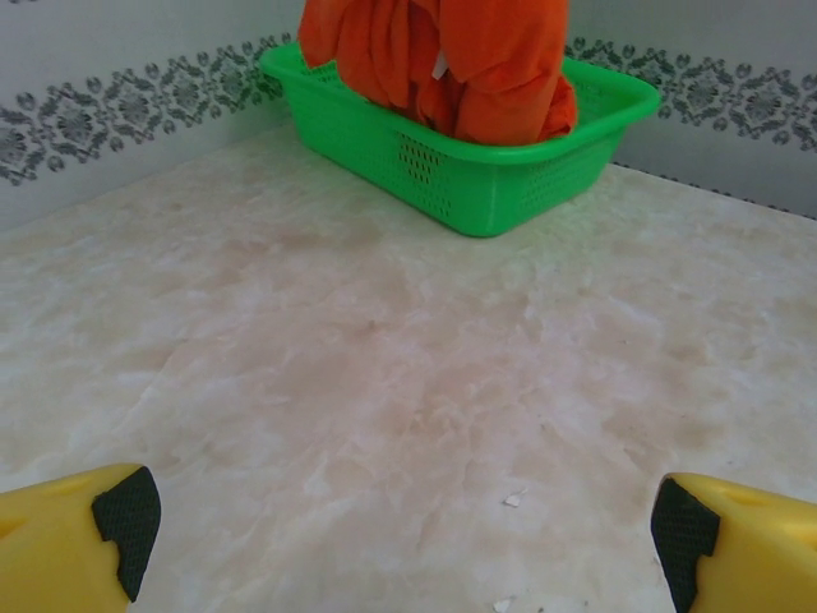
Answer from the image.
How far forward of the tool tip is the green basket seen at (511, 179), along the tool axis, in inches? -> Close to 12.6 inches.
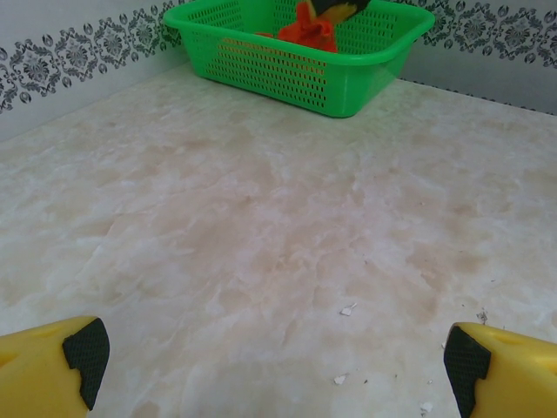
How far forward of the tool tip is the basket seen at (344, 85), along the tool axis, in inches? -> Close to 14.9 inches.
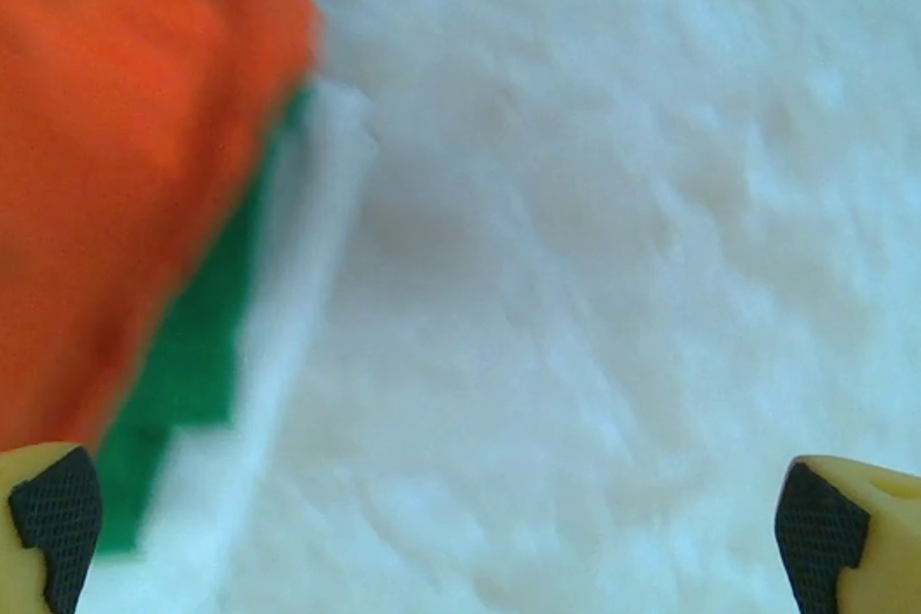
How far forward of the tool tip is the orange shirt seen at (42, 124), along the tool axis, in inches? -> Close to 3.6 inches.
